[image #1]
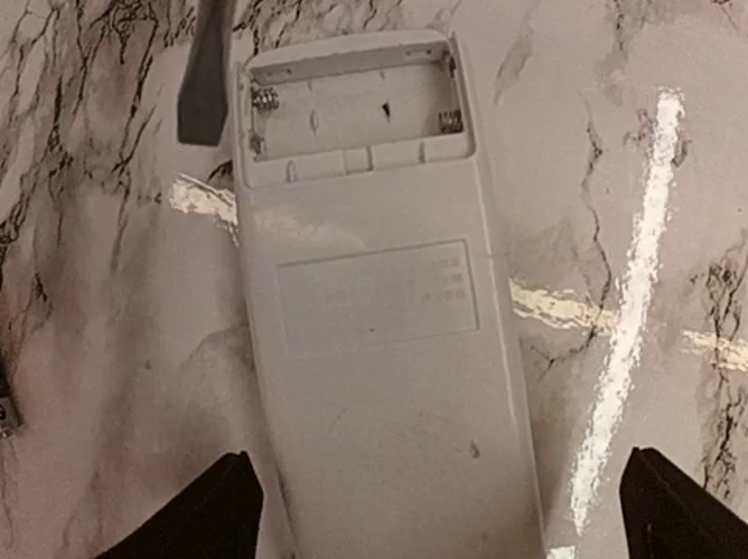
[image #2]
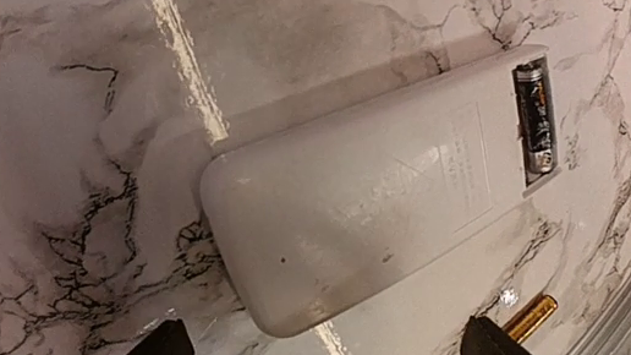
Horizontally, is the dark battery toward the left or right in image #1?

left

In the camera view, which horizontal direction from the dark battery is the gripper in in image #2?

left

